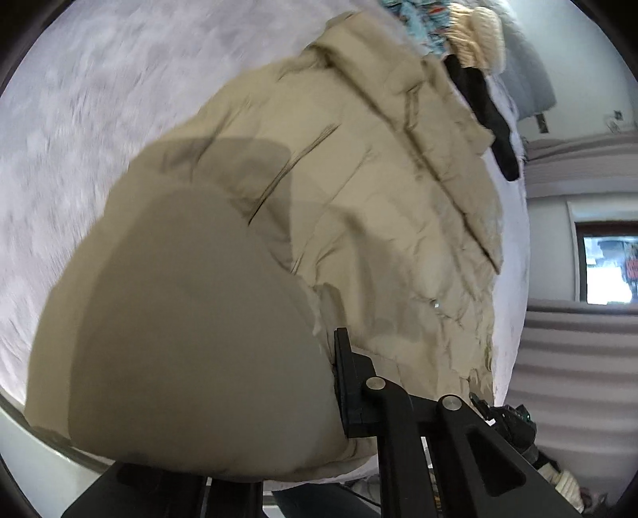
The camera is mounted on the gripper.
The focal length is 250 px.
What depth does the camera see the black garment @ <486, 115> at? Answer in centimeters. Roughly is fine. 52 cm
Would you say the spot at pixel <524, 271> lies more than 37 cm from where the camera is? Yes
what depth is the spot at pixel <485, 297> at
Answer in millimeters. 403 mm
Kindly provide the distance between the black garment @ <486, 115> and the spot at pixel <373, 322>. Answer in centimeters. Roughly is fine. 79 cm
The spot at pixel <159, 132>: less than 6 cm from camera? No
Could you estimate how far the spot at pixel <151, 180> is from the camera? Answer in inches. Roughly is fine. 4 in
